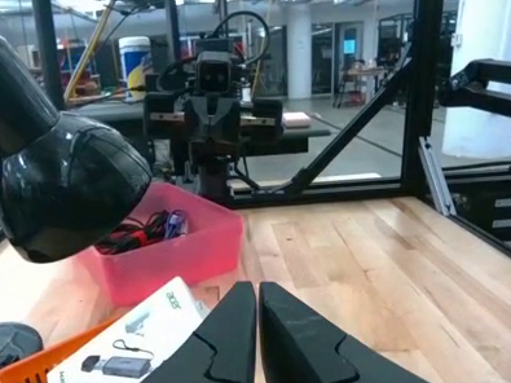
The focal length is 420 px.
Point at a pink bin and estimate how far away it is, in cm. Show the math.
Pixel: (198, 255)
Endpoints: (113, 303), (215, 205)
Span in pixels = √((215 − 113)² + (303 − 205)²) = 141 px
Physical span ≈ 18.2 cm
Depth = focal length × physical span ÷ span in pixels = 420 × 18.2 ÷ 141 = 54.2 cm
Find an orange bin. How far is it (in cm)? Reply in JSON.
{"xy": [26, 373], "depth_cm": 30.1}
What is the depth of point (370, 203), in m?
0.713
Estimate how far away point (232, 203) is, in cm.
75.2
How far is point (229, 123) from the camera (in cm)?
54.5
